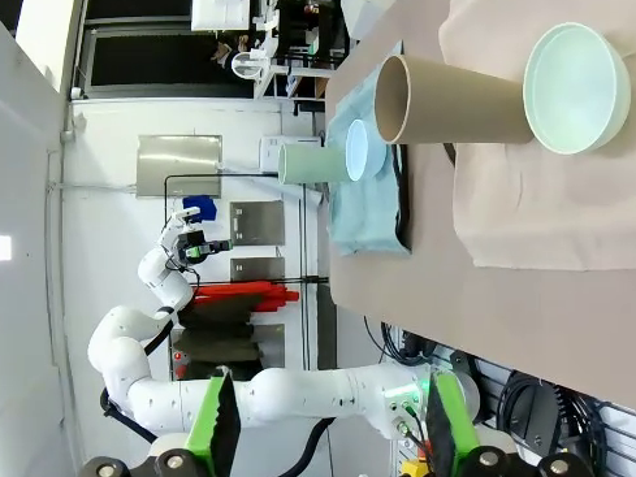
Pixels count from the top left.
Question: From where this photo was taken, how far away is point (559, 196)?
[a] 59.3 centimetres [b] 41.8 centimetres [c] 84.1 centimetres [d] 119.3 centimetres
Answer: [b]

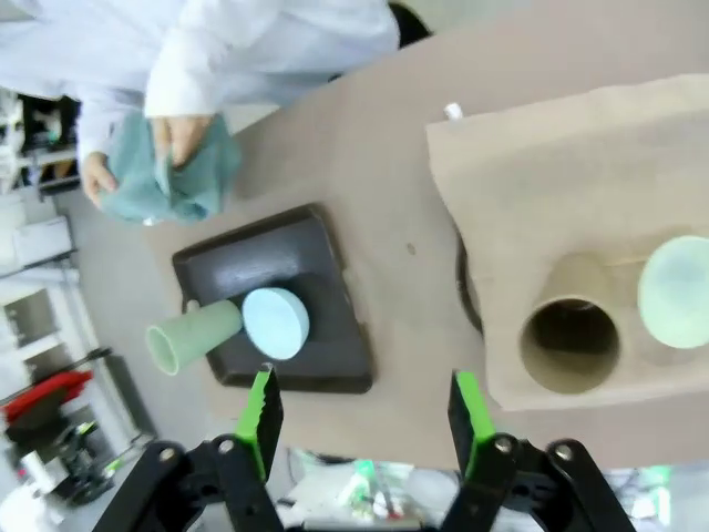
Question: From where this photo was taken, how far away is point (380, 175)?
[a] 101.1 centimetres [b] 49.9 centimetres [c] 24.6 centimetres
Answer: [b]

